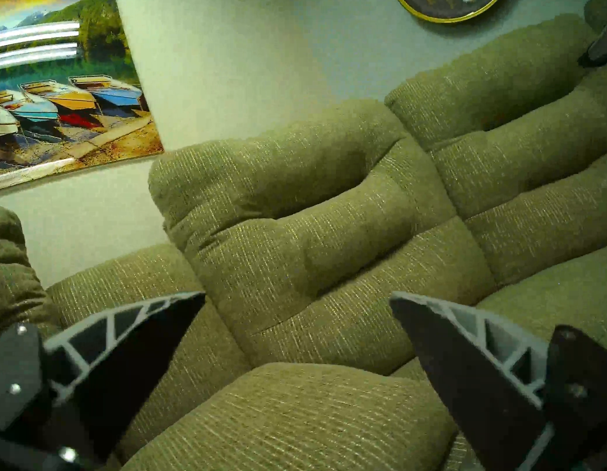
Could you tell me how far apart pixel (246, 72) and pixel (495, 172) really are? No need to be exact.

~1170mm

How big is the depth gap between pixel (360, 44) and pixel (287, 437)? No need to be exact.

~1166mm

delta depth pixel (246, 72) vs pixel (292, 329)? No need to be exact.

~729mm

